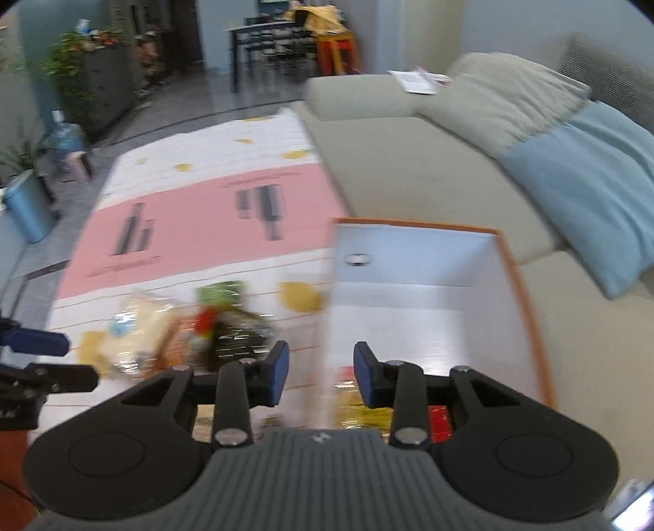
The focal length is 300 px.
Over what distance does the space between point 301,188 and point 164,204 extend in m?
0.31

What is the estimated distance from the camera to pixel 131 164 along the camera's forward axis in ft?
2.59

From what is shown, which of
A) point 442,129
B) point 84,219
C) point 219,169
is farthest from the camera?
point 84,219

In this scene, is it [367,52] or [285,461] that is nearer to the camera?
[285,461]

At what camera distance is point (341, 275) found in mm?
428

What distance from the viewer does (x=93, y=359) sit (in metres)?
0.35

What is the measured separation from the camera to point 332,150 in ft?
2.43

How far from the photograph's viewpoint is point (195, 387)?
85 millimetres

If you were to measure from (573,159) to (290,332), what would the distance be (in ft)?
2.19

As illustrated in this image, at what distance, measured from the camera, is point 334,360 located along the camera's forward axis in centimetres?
36.2

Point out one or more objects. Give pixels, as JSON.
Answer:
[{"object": "blue bin", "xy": [29, 208]}]

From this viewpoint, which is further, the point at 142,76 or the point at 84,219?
the point at 142,76

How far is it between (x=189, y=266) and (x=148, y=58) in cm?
538.4

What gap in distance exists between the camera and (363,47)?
7.070 ft

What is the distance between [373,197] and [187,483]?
58.9 cm

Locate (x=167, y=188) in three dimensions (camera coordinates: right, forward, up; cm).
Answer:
(-37.1, 65.3, 20.9)

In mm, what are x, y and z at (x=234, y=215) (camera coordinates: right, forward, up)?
(-165, 561, 114)

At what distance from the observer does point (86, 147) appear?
2.01 m
